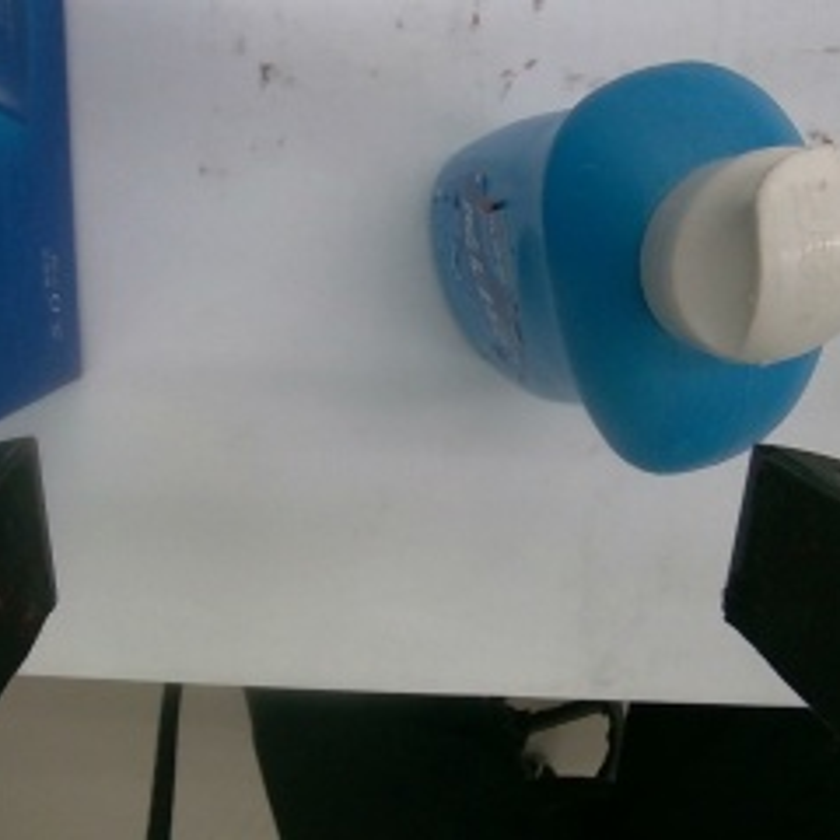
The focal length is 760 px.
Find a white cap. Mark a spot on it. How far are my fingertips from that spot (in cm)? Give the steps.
Where the fingertips would meet: pixel (376, 472), depth ≈ 11.4 cm
White cap: pixel (761, 253), depth ≈ 10.9 cm
Forward = object depth - fingertip depth = 10.9 - 11.4 = -0.5 cm
Right of the fingertips ≈ 5.5 cm
Down from the fingertips ≈ -3.2 cm
Distance = √(forward² + right² + down²) = √((-0.5)² + 5.5² + (-3.2)²) = 6.4 cm
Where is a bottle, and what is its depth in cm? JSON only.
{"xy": [659, 239], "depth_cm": 12.3}
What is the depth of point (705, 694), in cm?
34.6
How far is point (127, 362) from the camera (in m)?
0.309
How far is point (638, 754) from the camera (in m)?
0.518
